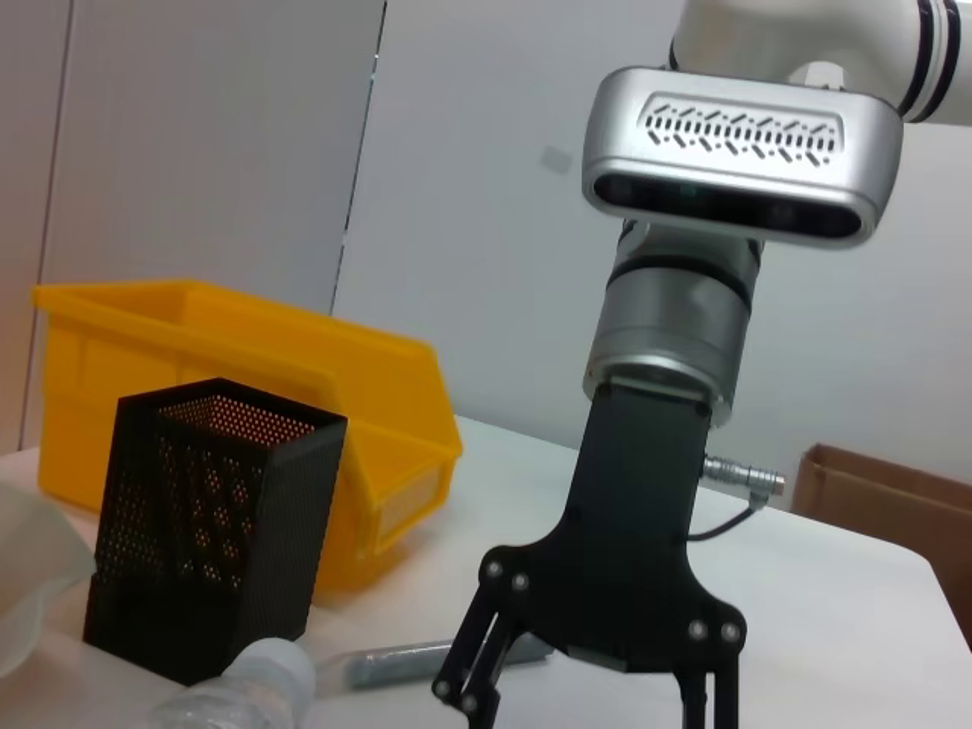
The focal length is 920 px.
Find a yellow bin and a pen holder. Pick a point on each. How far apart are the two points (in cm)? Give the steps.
Yellow bin: pixel (123, 340), depth: about 49.9 cm
Pen holder: pixel (220, 467), depth: about 36.7 cm
Offset in the image plane: about 10.3 cm
Depth offset = 49.9 - 36.7 = 13.2 cm
Distance = sqrt(offset in the image plane^2 + depth offset^2) = sqrt(10.3^2 + 13.2^2) = 16.7 cm
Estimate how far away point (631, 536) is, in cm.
29.0
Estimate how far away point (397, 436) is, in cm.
59.4
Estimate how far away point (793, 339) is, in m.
2.733
